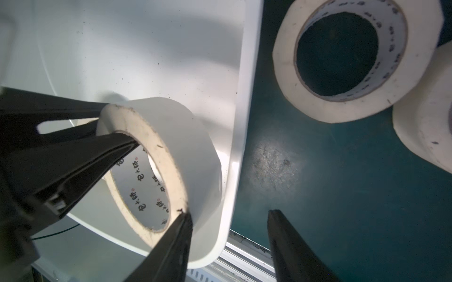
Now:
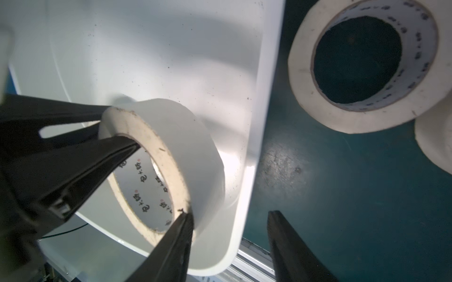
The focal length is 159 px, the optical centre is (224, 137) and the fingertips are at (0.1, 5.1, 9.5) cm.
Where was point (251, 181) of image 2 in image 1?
[237, 174]
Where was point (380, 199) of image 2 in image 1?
[363, 187]
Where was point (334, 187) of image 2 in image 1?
[320, 178]
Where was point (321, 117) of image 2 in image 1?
[305, 108]
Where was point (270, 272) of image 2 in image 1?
[263, 266]
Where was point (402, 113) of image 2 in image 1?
[379, 101]
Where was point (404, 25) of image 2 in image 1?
[379, 20]
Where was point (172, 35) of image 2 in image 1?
[163, 33]
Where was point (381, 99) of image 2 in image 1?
[360, 90]
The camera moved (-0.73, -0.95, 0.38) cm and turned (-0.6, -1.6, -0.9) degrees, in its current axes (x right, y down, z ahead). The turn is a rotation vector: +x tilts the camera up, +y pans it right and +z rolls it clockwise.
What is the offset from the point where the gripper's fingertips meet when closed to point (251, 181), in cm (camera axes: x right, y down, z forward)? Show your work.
Match in image 1: (237, 174)
Lens distortion: small
With the camera's turn undone = (237, 174) rotated by (0.6, 1.6, 0.9) degrees = (241, 173)
Parallax in x = 241 - 251 = -10 px
Pixels from centre = 241 - 224 = 17 px
Depth = (focal length * move right - pixels from centre * move ahead) / parallax = (159 * (-0.73) - 17 * 0.38) / (-10) = (-116.07 - 6.46) / (-10) = -122.53 / (-10) = 12.3 cm
Right of the camera ≈ 2.1 cm
Down from the camera ≈ 3.2 cm
Offset = (right, down, depth) - fingertips = (2.1, 3.2, 12.3) - (0.1, 5.1, 9.5) = (2.0, -1.9, 2.8) cm
Is that point where the fingertips would close? no
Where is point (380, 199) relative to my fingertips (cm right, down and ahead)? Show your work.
Match in image 1: (363, 187)
Lens distortion: small
With the camera's turn undone = (363, 187) rotated by (0.6, 1.6, 0.9) degrees = (370, 189)
Parallax in x = 370 - 380 = -10 px
Pixels from centre = 370 - 224 = 146 px
Depth = (focal length * move right - pixels from centre * move ahead) / parallax = (159 * (-0.73) - 146 * 0.38) / (-10) = (-116.07 - 55.48) / (-10) = -171.55 / (-10) = 17.2 cm
Right of the camera ≈ 16.9 cm
Down from the camera ≈ 6.3 cm
Offset = (right, down, depth) - fingertips = (16.9, 6.3, 17.2) - (0.1, 5.1, 9.5) = (16.8, 1.2, 7.7) cm
Is that point where the fingertips would close? no
